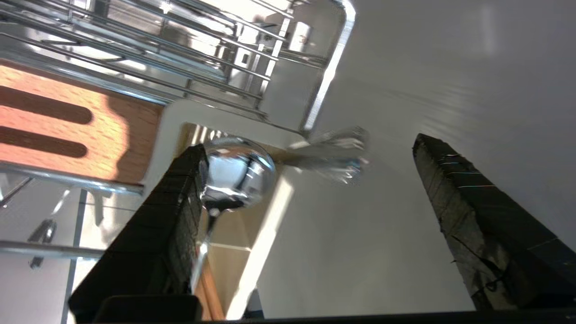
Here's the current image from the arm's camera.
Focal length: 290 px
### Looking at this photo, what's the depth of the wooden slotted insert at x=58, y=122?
13.3 cm or so.

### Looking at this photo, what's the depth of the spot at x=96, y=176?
14.6 cm or so.

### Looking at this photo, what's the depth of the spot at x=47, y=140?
13.4 cm or so.

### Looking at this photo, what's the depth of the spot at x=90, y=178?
14.6 cm or so.

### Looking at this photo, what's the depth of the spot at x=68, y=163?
14.0 cm or so.

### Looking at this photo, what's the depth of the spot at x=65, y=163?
13.9 cm or so.

